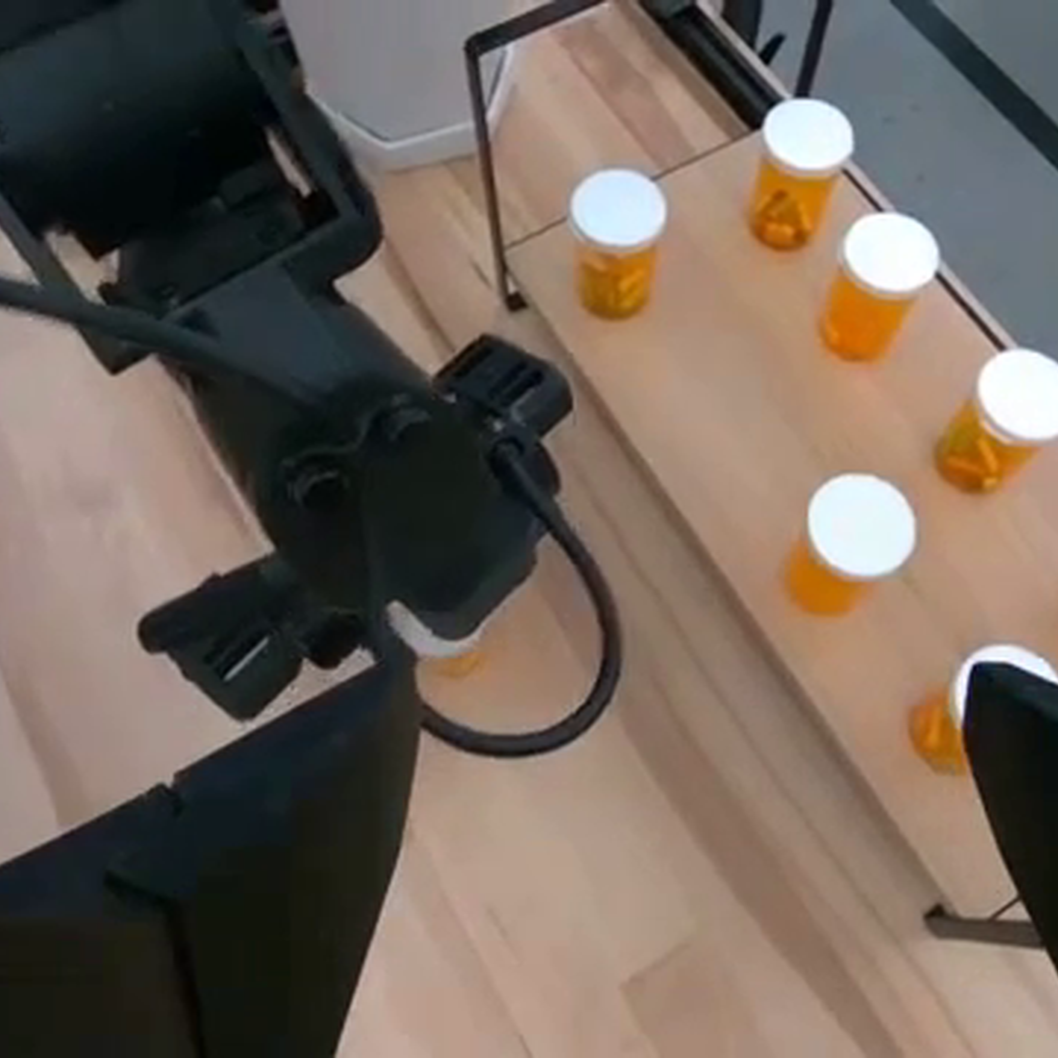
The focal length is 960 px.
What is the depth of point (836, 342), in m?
0.49
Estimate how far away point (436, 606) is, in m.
0.26
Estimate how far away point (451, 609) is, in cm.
26.5
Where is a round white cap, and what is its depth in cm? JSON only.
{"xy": [615, 207], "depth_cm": 45.2}
